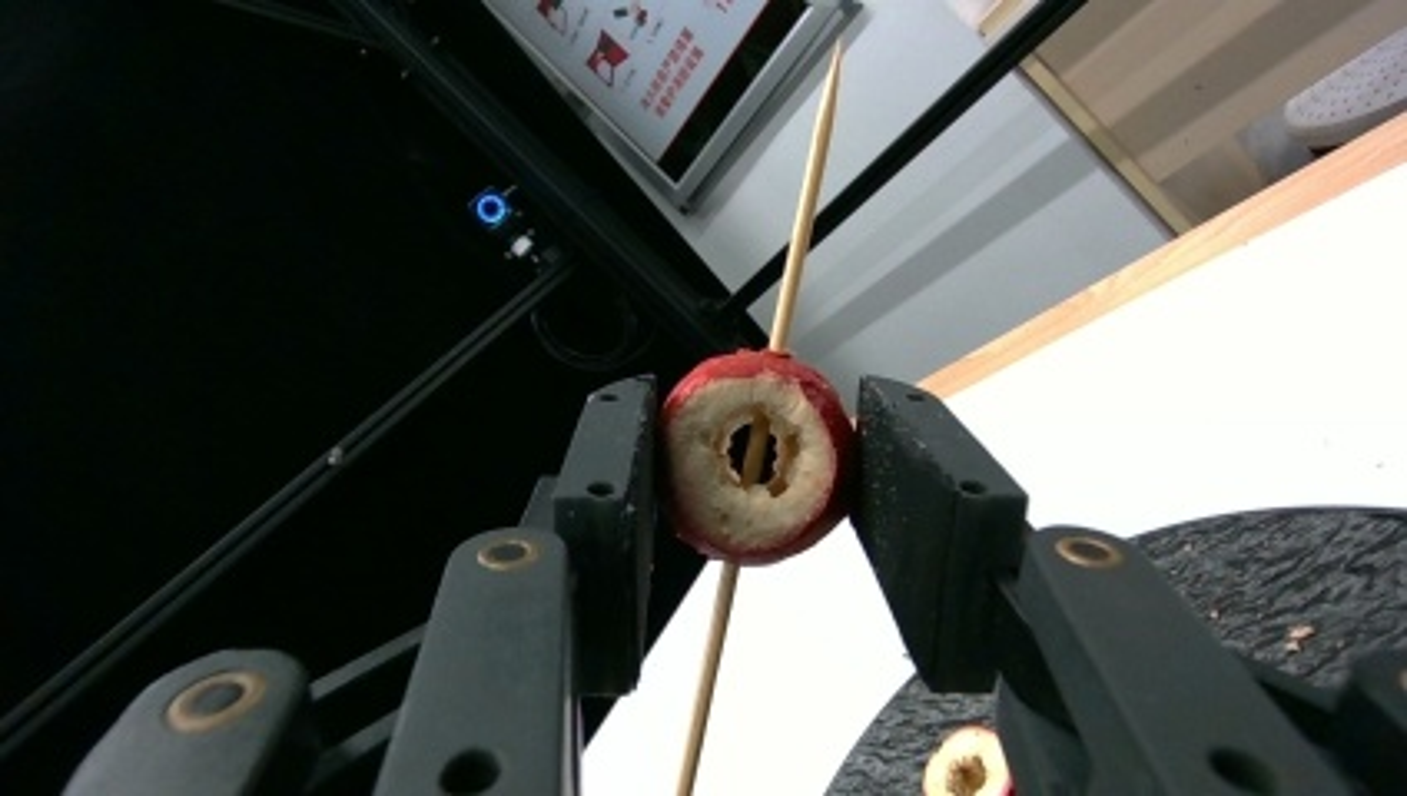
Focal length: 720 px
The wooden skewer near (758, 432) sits 11.5 cm from the camera.
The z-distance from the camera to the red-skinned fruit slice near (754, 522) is 10.4 cm.
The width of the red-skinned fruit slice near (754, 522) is 2.7 cm.
